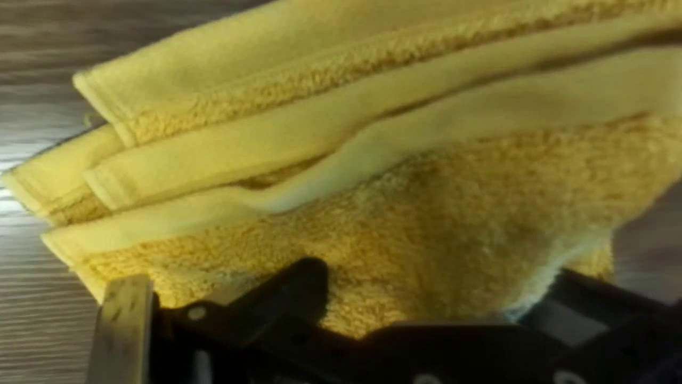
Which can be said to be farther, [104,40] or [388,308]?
[388,308]

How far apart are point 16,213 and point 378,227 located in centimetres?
12.4

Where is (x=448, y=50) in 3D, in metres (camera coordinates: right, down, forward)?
(0.030, -0.040, 0.109)

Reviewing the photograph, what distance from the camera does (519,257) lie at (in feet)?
0.411

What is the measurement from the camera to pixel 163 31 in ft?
0.351

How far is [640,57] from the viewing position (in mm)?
108

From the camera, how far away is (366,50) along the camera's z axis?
110mm

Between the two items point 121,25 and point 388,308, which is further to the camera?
point 388,308

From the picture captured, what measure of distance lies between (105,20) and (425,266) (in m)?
0.119

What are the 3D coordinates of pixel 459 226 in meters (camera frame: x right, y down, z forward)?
(0.037, 0.011, 0.125)

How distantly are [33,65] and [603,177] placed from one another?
0.169 metres

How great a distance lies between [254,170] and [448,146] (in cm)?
6.0

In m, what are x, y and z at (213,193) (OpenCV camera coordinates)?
(-0.040, 0.000, 0.121)

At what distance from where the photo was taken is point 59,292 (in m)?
0.150

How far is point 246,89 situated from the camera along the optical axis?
0.372 feet

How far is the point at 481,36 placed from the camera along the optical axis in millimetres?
108

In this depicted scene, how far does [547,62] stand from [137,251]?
0.454ft

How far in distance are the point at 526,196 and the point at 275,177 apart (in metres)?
0.077

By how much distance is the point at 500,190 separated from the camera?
0.120 m

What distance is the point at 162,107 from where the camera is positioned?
115mm
